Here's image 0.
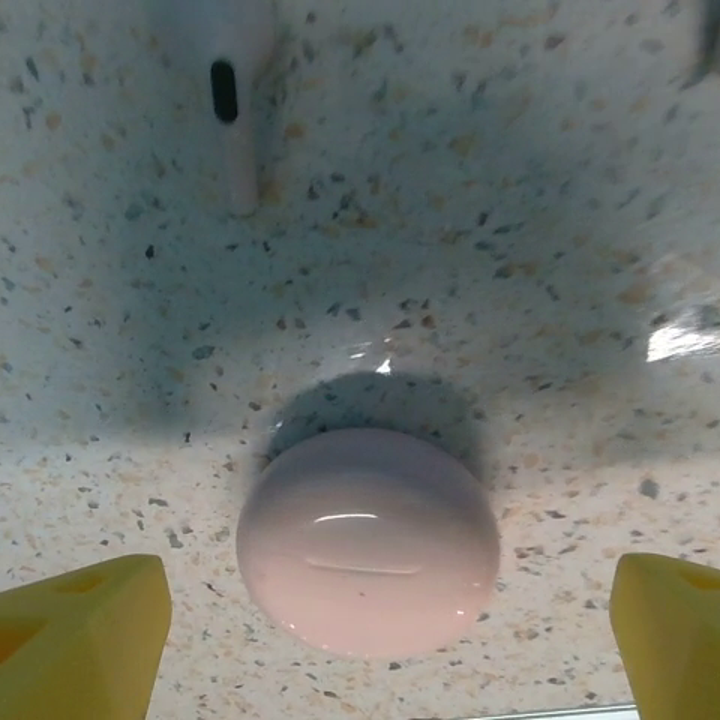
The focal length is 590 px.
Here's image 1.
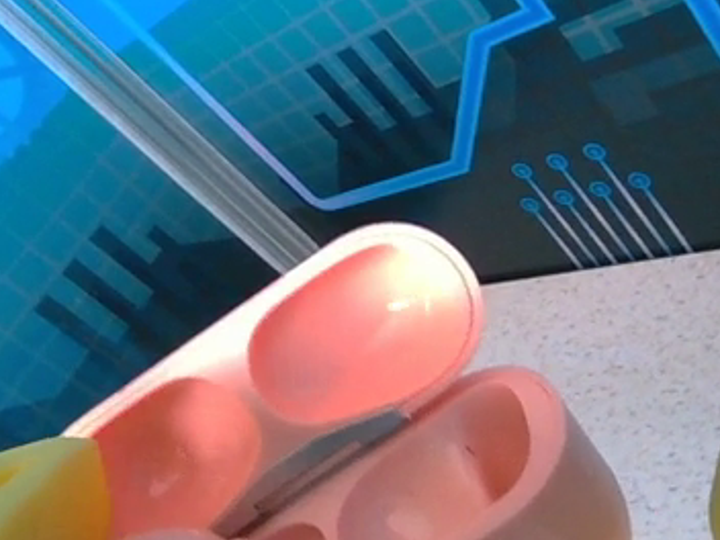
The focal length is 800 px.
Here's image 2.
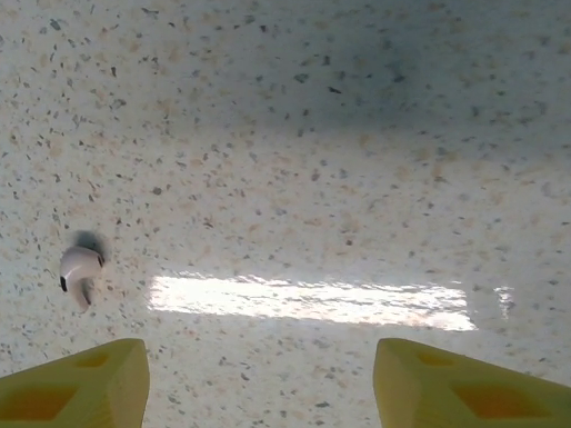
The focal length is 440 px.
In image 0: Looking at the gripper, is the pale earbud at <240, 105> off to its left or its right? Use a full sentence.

To center on the pale earbud at <240, 105>, the arm must translate left.

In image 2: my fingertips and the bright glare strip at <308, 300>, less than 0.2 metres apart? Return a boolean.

True

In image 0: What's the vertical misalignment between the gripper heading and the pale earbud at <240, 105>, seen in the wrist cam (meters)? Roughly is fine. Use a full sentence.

The up/down offset of the pale earbud at <240, 105> from the tool axis, in the tool frame, is 0.07 metres up.

